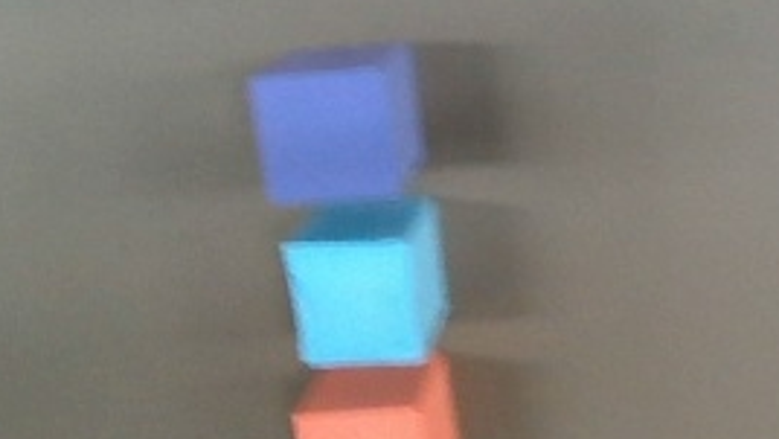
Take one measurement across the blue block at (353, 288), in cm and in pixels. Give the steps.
Actual size ≈ 8.2 cm
Opposite edges: (288, 296), (447, 277)
Size in pixels = √((447 − 288)² + (296 − 277)²) = 160 px
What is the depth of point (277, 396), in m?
0.613
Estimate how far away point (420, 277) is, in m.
0.543
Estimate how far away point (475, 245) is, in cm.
58.0
